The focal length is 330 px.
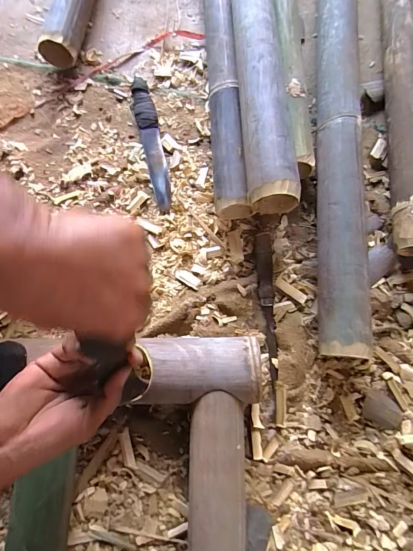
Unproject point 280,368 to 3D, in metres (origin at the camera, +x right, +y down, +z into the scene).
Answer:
(0.102, 0.125, 0.467)

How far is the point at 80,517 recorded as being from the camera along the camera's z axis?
1.508 feet

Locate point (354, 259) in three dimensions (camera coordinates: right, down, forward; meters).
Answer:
(0.196, -0.022, 0.438)

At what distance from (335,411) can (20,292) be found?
429 millimetres

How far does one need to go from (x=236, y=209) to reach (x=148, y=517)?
1.423 feet

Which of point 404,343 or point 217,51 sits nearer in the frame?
point 404,343

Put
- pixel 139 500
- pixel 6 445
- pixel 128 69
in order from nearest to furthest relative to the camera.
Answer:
pixel 6 445
pixel 139 500
pixel 128 69

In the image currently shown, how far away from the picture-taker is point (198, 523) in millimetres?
396

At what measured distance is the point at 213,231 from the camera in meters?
0.527

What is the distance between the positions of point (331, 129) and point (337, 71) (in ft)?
0.343

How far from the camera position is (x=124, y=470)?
0.466 metres

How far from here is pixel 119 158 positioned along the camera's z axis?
56.5cm

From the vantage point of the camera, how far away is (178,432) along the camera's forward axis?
46.9cm

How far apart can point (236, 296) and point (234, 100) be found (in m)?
0.304

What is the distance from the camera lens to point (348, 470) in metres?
0.448

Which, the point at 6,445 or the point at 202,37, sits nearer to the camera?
the point at 6,445

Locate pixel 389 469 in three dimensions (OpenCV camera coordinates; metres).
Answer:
(0.236, 0.247, 0.444)

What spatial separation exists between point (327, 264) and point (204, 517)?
13.24 inches

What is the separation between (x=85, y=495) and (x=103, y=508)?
3.0cm

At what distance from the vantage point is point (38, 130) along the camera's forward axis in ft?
1.920

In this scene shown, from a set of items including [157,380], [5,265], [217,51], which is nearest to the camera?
[5,265]

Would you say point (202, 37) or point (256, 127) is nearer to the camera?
point (256, 127)

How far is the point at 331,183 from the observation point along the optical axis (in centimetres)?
47.5
